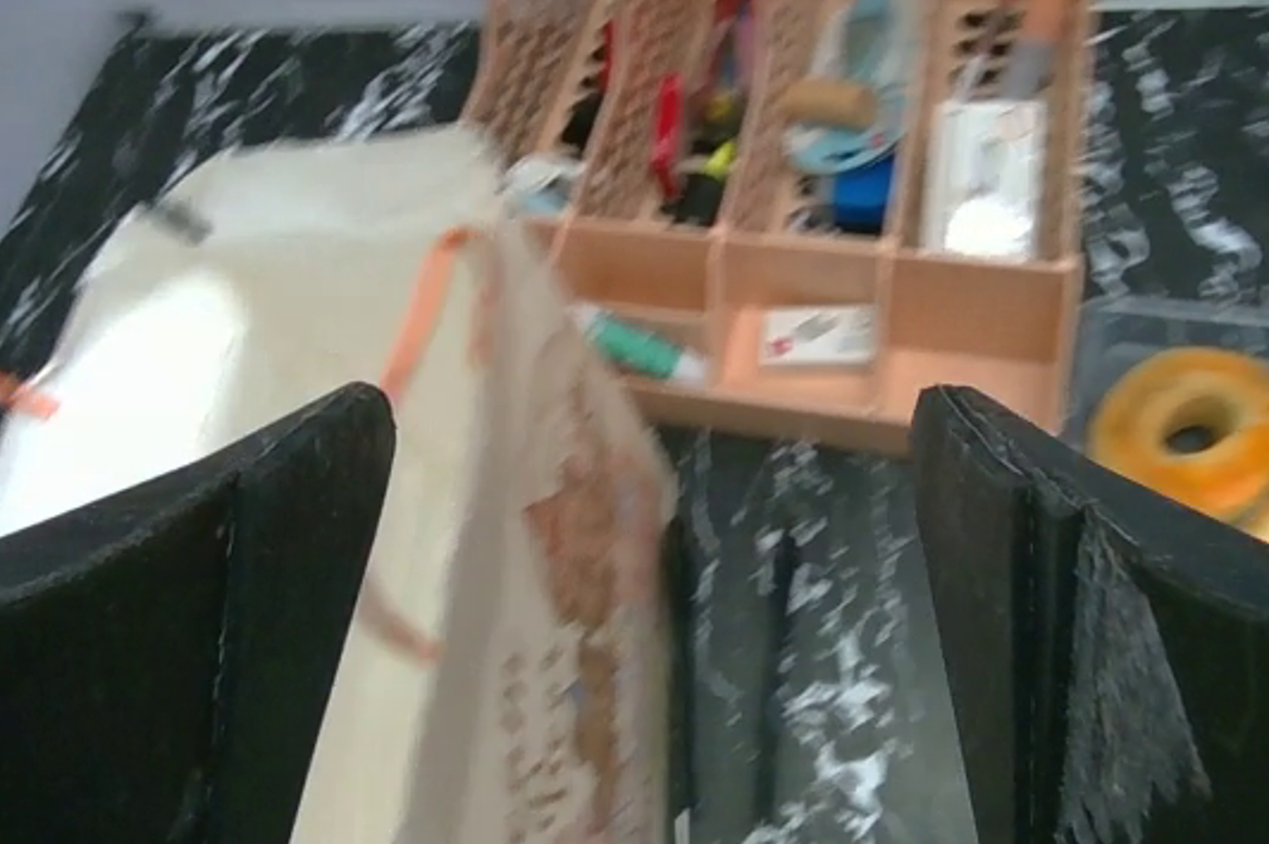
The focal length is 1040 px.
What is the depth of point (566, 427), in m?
0.35
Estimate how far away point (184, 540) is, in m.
0.09
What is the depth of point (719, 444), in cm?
53.4
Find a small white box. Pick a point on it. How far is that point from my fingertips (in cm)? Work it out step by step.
Where the fingertips would meet: at (647, 406), depth ≈ 14.9 cm
Small white box: at (819, 334), depth ≈ 51.0 cm
Forward = object depth - fingertip depth = 51.0 - 14.9 = 36.1 cm
Right of the fingertips ≈ 6.4 cm
Down from the fingertips ≈ 0.6 cm
Distance = √(forward² + right² + down²) = √(36.1² + 6.4² + 0.6²) = 36.7 cm
